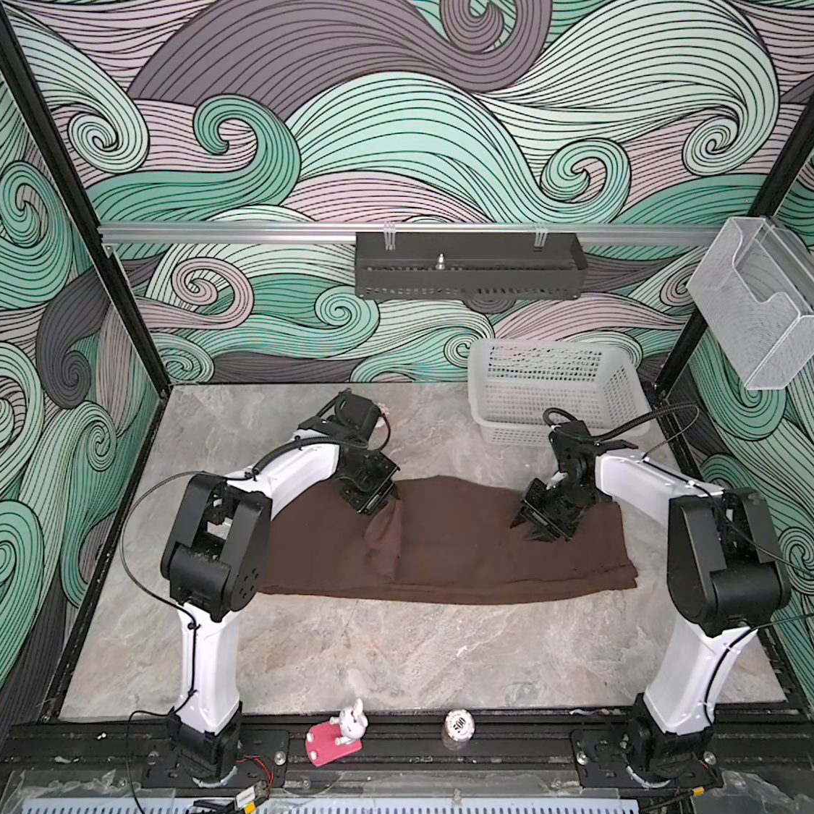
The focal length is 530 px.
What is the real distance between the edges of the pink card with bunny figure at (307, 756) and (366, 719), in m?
0.124
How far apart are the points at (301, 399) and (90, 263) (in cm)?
49.2
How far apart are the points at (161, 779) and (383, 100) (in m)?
1.055
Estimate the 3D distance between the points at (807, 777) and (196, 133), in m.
1.327
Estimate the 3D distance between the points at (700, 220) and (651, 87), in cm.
27.7
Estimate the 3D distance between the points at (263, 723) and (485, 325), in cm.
88.2
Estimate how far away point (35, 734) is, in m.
0.783
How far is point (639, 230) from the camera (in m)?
0.994
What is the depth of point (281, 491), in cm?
60.0
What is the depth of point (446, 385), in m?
1.261
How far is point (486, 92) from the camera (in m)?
0.825
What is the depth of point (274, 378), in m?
1.266
